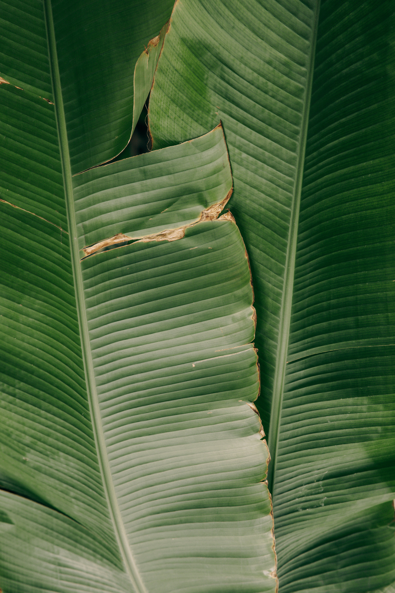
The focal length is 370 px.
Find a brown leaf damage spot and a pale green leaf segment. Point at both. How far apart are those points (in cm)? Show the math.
Brown leaf damage spot: at (164, 233), depth ≈ 55.8 cm
Pale green leaf segment: at (153, 191), depth ≈ 55.2 cm
Offset across the image ≈ 6.3 cm
Depth offset = 55.8 − 55.2 = 0.6 cm
Straight-line distance = √(offset across the image² + depth offset²) = √(6.3² + 0.6²) = 6.3 cm
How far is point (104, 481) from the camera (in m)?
0.64
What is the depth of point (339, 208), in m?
0.58
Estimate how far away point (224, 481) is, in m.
0.62
